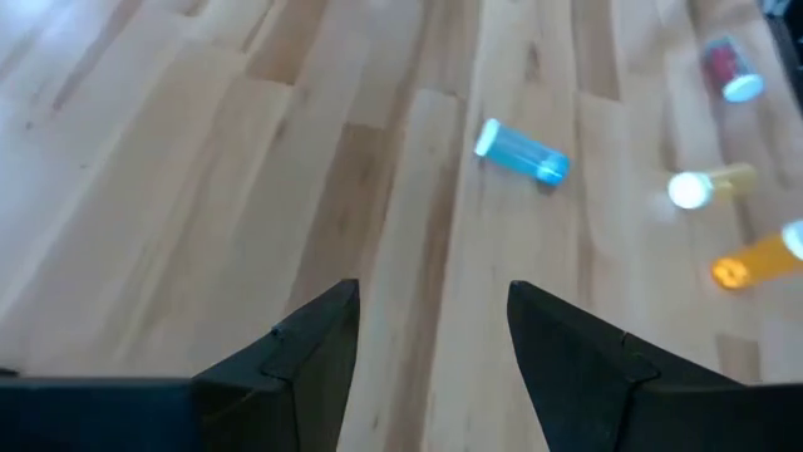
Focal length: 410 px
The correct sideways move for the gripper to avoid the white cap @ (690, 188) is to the left.
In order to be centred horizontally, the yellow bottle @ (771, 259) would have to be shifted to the left.
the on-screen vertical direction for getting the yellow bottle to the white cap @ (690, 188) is up
